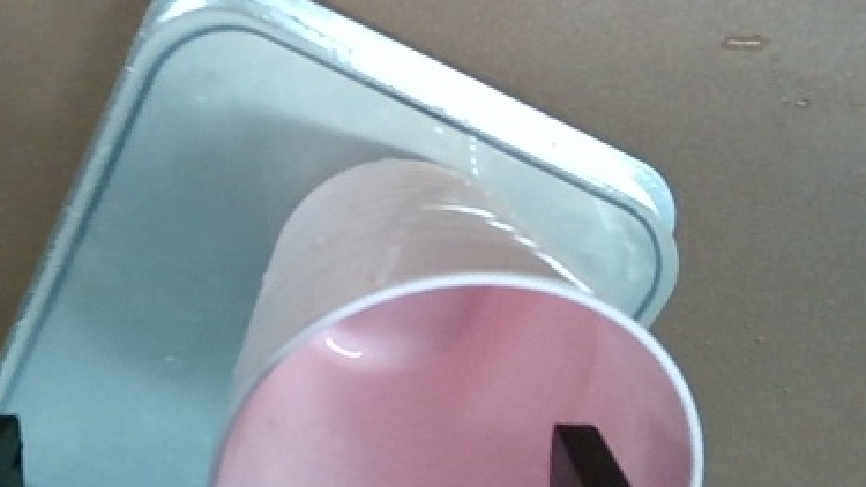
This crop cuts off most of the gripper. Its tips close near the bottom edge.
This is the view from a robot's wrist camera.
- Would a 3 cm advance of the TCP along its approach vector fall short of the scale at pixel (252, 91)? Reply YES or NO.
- YES.
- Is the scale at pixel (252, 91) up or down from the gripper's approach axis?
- Go up.
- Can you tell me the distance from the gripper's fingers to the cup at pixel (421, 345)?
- Around 6.7 cm to the cup at pixel (421, 345).
